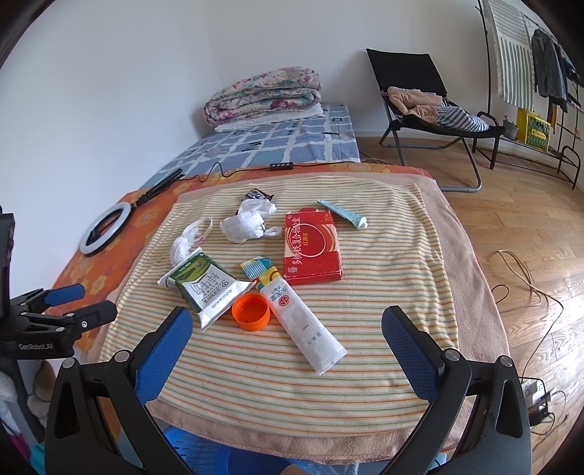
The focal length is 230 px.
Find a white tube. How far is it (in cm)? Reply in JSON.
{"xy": [305, 329], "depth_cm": 23.9}
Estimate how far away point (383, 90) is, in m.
1.091
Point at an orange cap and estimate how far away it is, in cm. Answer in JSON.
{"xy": [251, 312], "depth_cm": 27.7}
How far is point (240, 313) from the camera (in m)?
0.274
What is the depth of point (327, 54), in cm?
121.6
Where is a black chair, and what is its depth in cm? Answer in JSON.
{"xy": [408, 72], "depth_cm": 102.8}
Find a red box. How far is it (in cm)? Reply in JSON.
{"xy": [312, 250], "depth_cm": 31.5}
